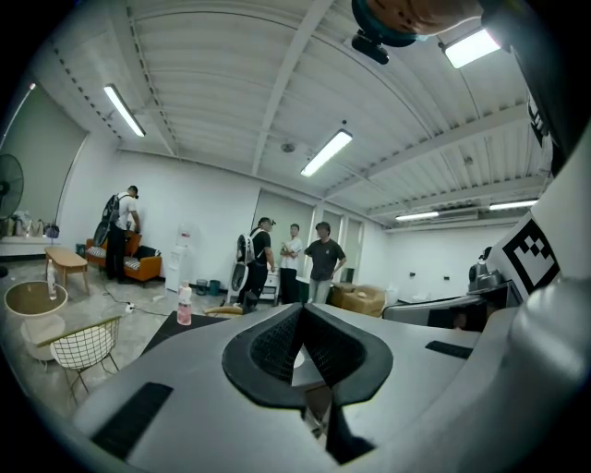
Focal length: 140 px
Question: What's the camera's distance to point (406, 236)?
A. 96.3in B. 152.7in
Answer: B

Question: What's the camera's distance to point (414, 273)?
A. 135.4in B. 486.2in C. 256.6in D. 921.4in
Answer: A

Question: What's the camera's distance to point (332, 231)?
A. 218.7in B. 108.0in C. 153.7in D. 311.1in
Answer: C

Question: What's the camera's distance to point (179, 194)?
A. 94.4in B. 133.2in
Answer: A

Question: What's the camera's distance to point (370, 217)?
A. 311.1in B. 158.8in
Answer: B

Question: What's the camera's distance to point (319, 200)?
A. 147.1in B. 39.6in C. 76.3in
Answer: A

